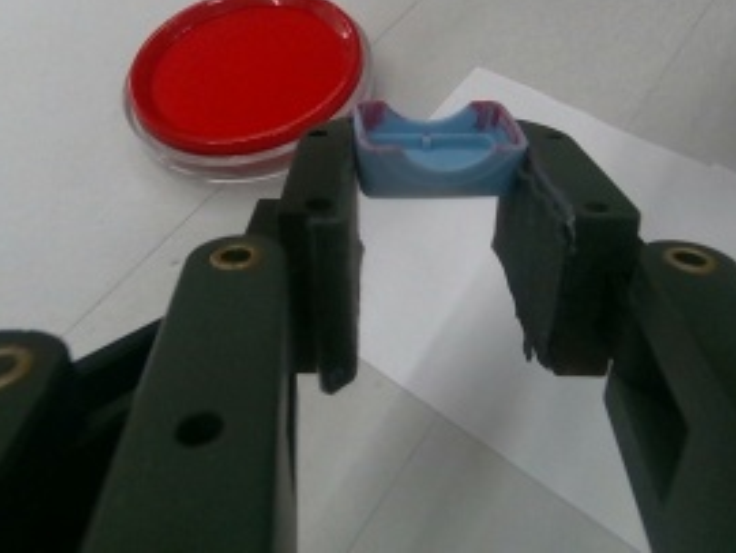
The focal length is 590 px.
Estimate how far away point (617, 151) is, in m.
0.18
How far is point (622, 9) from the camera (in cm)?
21.5
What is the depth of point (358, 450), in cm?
13.4
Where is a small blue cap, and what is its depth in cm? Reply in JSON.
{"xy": [440, 151], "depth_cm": 8.1}
